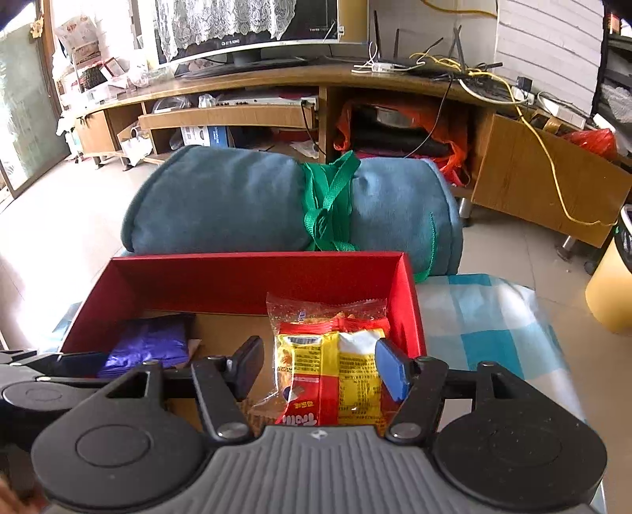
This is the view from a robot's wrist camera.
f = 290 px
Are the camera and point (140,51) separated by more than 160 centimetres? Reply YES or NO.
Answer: NO
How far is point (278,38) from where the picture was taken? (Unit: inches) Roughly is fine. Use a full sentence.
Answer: From the viewpoint of this photo, point (278,38) is 27 inches away.
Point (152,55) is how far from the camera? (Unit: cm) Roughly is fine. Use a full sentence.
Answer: Measured from the camera, point (152,55) is 80 centimetres away.
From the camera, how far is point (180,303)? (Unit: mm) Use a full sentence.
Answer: From where the picture was taken, point (180,303) is about 271 millimetres away.
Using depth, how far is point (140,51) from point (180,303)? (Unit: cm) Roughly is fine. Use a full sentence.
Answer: A straight line from point (140,51) to point (180,303) would be 130 centimetres long.
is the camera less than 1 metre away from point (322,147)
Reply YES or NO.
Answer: YES
